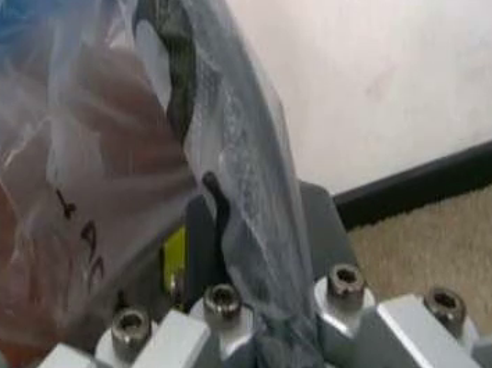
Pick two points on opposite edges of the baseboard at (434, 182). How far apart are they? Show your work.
Actual span ≈ 4.4 cm
Endpoints: (428, 164), (440, 199)
Span in pixels = √((440 - 428)² + (199 - 164)²) = 37 px
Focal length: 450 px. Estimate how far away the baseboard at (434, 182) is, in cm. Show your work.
Depth = focal length · actual span / span in pixels = 450 · 4.4 / 37 = 53.5 cm
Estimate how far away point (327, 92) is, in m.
0.458
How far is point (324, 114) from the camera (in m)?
0.471
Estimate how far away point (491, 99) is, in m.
0.489
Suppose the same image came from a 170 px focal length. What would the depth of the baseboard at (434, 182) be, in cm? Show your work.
Depth = focal length · actual span / span in pixels = 170 · 4.4 / 37 = 20.2 cm
